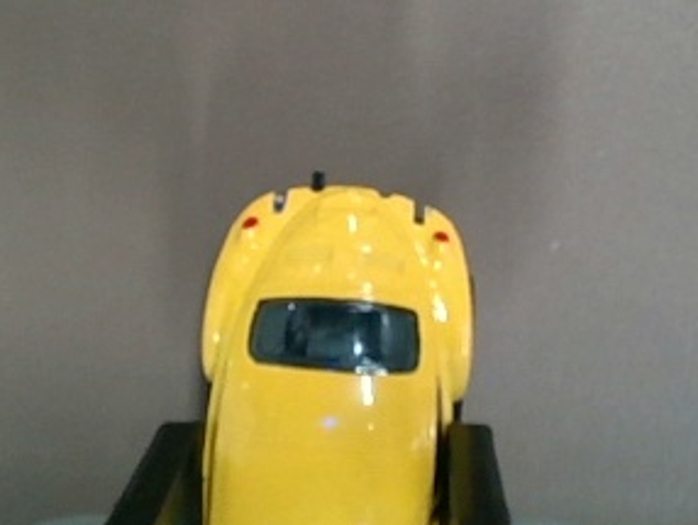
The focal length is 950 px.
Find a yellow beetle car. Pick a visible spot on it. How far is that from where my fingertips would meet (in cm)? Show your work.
Where the fingertips would meet: pixel (329, 479), depth ~ 16.4 cm
Yellow beetle car: pixel (340, 296), depth ~ 14.7 cm
Forward = object depth - fingertip depth = 14.7 - 16.4 = -1.7 cm
Right of the fingertips ~ 0.3 cm
Down from the fingertips ~ -3.5 cm
Distance = sqrt(forward**2 + right**2 + down**2) = sqrt((-1.7)**2 + 0.3**2 + (-3.5)**2) = 3.9 cm
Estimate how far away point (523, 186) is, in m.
0.194
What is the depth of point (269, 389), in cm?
14.2
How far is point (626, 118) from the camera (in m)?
0.192
